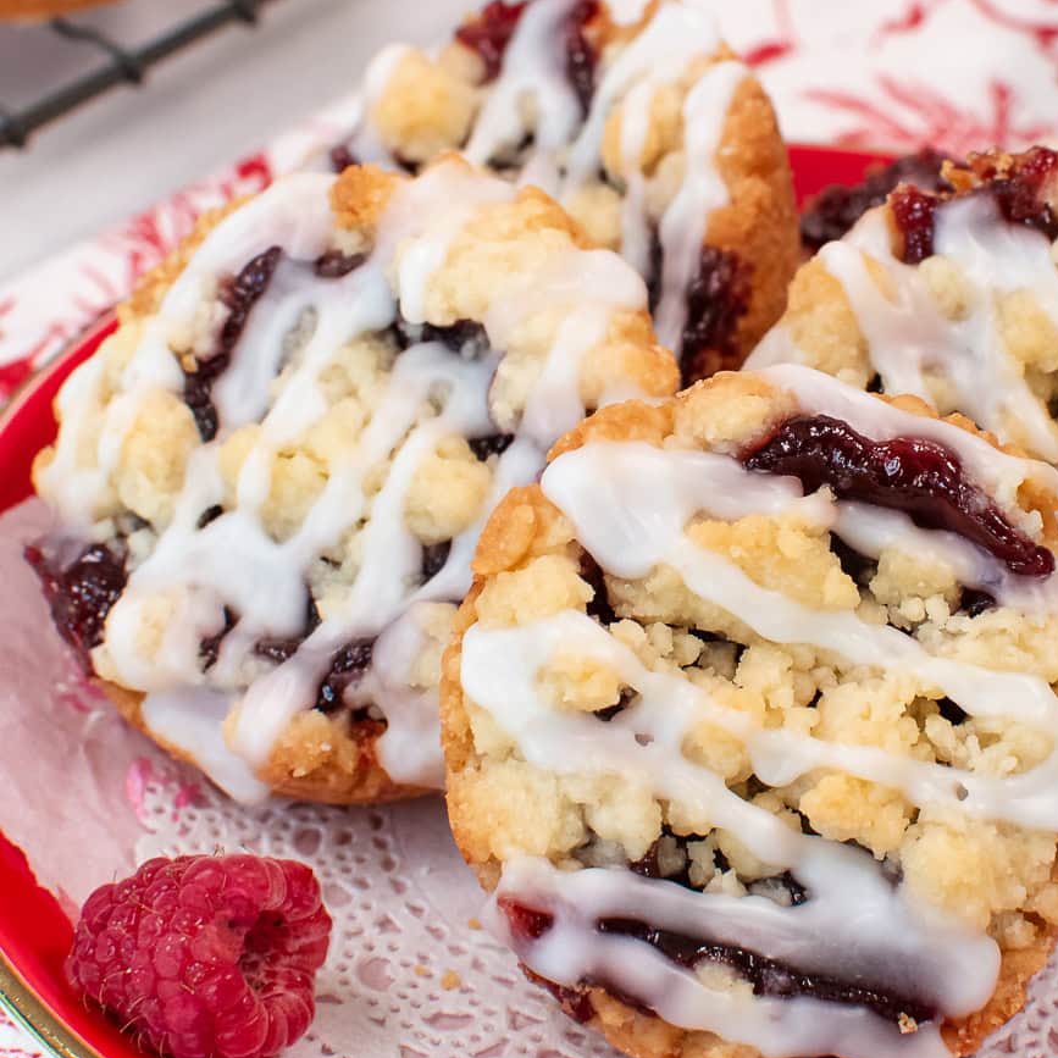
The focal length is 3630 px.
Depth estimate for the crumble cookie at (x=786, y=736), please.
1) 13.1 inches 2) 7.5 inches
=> 1
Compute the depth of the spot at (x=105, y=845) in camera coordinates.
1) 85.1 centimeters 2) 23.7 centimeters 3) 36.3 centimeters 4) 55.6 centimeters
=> 3
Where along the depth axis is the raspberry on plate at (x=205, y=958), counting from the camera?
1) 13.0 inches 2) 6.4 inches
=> 1
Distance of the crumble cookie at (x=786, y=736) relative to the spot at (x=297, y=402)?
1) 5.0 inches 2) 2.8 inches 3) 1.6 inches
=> 2
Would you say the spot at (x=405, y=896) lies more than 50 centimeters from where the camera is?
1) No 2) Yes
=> 1
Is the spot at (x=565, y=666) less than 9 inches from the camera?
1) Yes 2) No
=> 2
